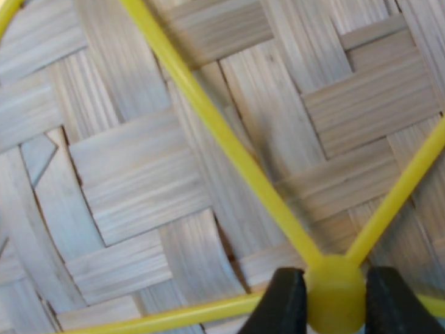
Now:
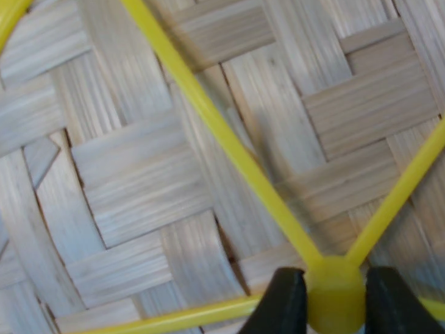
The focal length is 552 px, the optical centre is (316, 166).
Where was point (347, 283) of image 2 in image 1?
moved
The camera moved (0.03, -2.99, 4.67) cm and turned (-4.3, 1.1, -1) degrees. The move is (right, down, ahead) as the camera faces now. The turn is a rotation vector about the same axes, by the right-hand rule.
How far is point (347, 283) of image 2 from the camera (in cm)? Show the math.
Match in image 1: it moved, so can't triangulate
Depth by eye ≈ 11.5 cm
